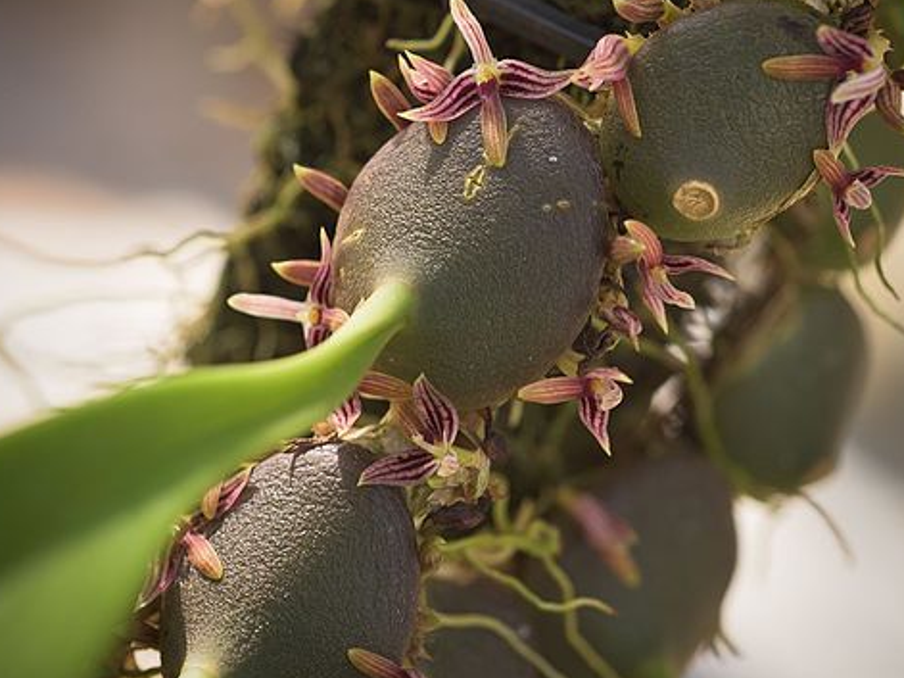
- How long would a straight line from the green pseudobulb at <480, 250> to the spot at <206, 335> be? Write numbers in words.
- ten centimetres
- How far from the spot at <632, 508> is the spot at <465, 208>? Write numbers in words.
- eight centimetres
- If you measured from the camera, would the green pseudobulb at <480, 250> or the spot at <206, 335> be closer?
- the green pseudobulb at <480, 250>
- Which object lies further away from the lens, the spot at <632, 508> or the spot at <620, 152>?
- the spot at <632, 508>
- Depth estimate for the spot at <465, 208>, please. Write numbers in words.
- eighteen centimetres
